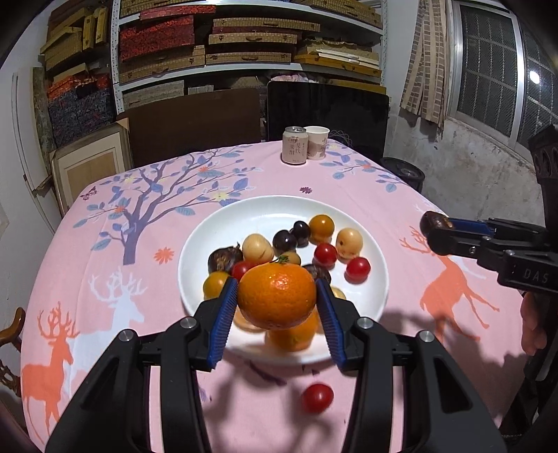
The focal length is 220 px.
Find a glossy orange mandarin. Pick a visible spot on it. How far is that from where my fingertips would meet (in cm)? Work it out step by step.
Where the fingertips would meet: at (275, 285), depth ≈ 13.1 cm
Glossy orange mandarin: at (278, 294), depth ≈ 10.3 cm
Forward = object depth − fingertip depth = 10.3 − 13.1 = -2.8 cm
Right of the fingertips ≈ 0.1 cm
Down from the fingertips ≈ -0.2 cm
Distance = √(forward² + right² + down²) = √((-2.8)² + 0.1² + (-0.2)²) = 2.8 cm
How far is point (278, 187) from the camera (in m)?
0.444
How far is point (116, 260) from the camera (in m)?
0.269
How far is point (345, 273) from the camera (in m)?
0.269
